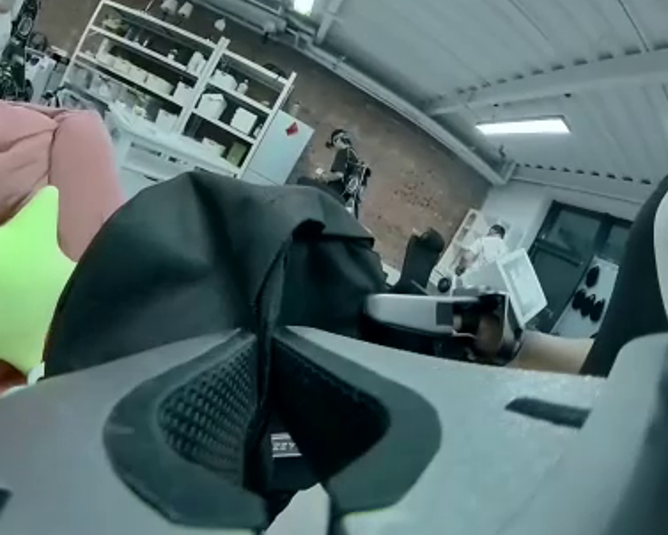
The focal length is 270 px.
Seen from the camera, the surface at (x=108, y=2) lies at a depth of 1.63 meters.
The surface at (x=436, y=29) appears at a camera distance of 2.12 meters.
Looking through the camera, the surface at (x=124, y=66) is about 2.13 meters away.
Of the surface at (x=493, y=305) and the surface at (x=153, y=119), the one in front from the camera's view is the surface at (x=493, y=305).
The surface at (x=107, y=55) is at a depth of 1.99 meters.
